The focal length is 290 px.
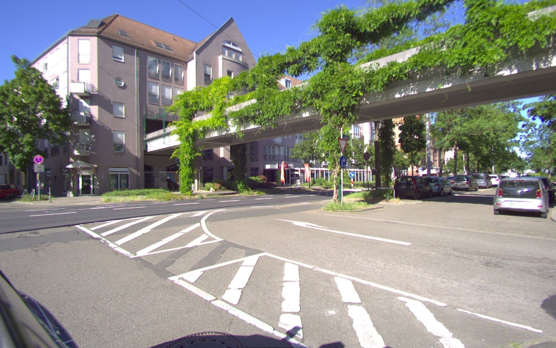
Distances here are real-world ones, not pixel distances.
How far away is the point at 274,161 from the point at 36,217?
35239 millimetres

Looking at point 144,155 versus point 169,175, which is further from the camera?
point 169,175

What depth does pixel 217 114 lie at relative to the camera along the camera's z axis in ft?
67.7

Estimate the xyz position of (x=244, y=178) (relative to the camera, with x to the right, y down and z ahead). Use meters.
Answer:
(-2.80, 0.49, 27.43)

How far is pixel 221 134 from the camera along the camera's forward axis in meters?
21.4

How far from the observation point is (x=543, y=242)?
670 centimetres

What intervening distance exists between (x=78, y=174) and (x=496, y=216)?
32170 millimetres

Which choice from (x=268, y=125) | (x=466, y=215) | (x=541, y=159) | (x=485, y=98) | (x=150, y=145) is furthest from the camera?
(x=541, y=159)

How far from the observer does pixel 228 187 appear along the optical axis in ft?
105

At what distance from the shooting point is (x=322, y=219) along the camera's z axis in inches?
420

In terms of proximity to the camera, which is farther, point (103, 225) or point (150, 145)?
point (150, 145)

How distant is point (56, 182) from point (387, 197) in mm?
31640

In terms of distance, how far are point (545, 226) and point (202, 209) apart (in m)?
12.6

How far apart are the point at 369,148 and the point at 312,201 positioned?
2835cm

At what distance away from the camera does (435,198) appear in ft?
66.8

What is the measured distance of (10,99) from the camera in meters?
21.6

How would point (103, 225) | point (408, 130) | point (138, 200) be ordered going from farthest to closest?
point (408, 130) > point (138, 200) > point (103, 225)

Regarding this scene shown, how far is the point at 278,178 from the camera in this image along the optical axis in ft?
150

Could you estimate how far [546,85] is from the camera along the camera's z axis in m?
11.6

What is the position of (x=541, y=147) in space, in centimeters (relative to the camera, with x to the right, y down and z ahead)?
(7276, -671, 7859)

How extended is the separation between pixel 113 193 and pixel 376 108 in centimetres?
2584

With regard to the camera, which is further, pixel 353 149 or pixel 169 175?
pixel 169 175

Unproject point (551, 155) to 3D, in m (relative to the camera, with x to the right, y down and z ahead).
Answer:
(70.81, -4.23, 73.58)
